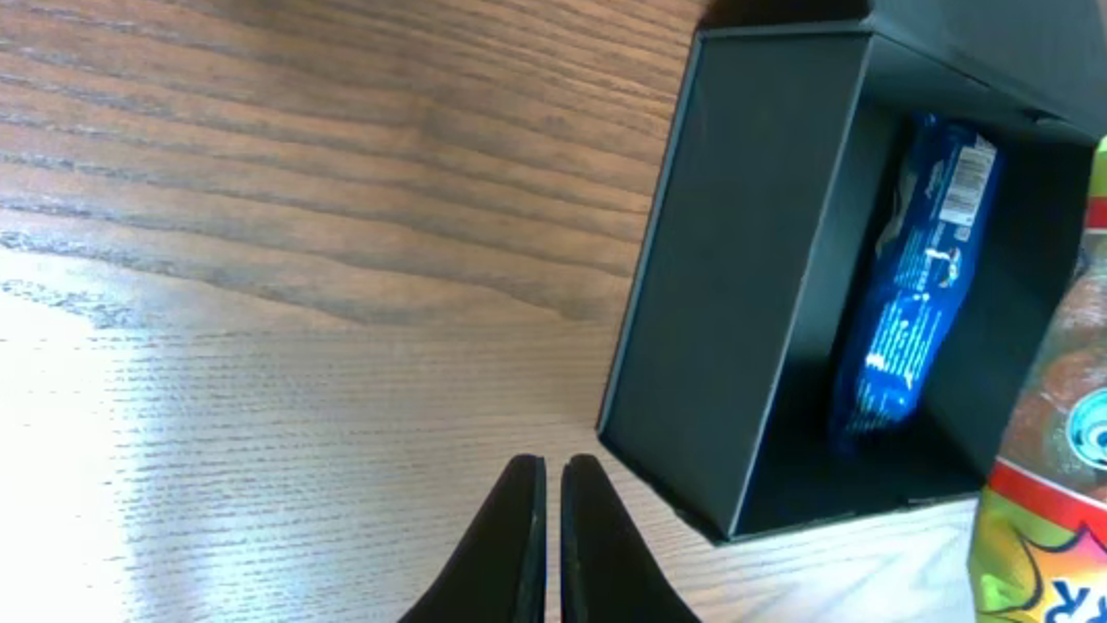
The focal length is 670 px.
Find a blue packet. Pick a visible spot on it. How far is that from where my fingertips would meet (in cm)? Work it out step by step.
Where the fingertips would meet: at (541, 488), depth: about 9.5 cm
Blue packet: at (928, 247), depth: about 32.6 cm
Ahead = object depth - fingertip depth = 32.6 - 9.5 = 23.1 cm
Right of the fingertips: about 18.6 cm
Down from the fingertips: about -3.5 cm
Straight-line distance = sqrt(ahead^2 + right^2 + down^2) = sqrt(23.1^2 + 18.6^2 + (-3.5)^2) = 29.9 cm
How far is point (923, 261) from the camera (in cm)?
32.6
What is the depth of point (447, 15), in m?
0.223
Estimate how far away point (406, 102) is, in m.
0.224
